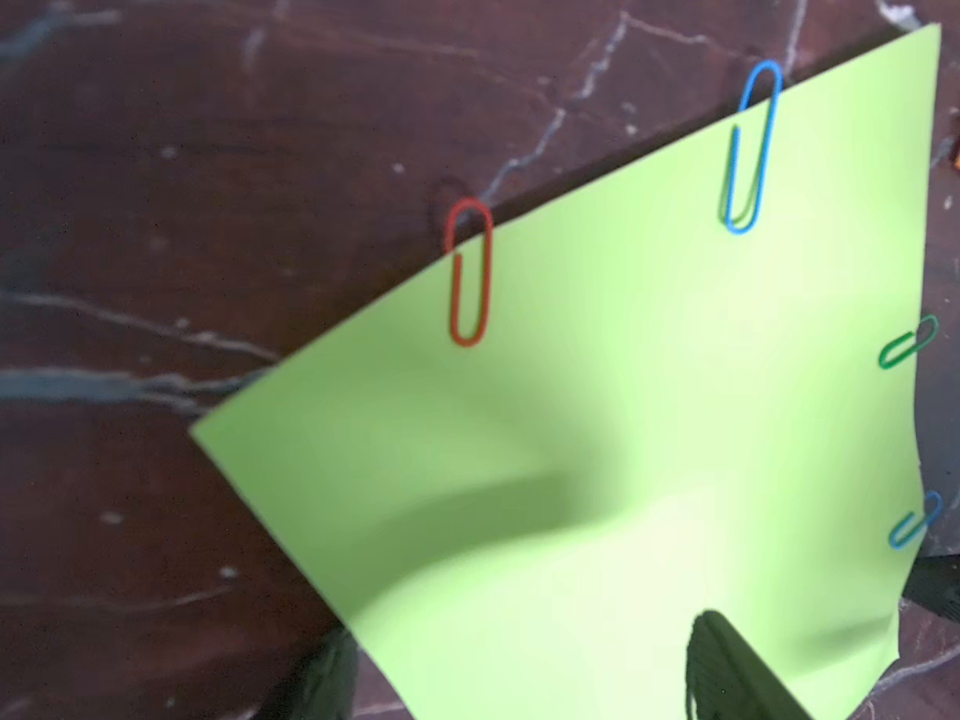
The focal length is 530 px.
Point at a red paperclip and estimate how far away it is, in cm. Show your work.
Position in the image: (466, 342)
Edge pixels: (465, 347), (469, 197)
Apparent span = sqrt((469 - 465)**2 + (347 - 197)**2) = 150 px
Real span ~ 2.3 cm
Depth = focal length * real span / apparent span = 530 * 2.3 / 150 = 8.1 cm
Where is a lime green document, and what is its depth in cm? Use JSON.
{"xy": [660, 460], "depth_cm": 11.4}
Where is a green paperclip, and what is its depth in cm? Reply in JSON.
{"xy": [885, 362], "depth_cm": 13.8}
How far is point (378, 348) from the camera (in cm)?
8.2
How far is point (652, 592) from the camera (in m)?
0.125
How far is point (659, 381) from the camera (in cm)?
10.7
